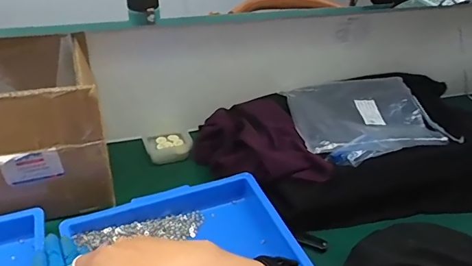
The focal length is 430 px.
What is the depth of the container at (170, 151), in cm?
80.6
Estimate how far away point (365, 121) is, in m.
0.78
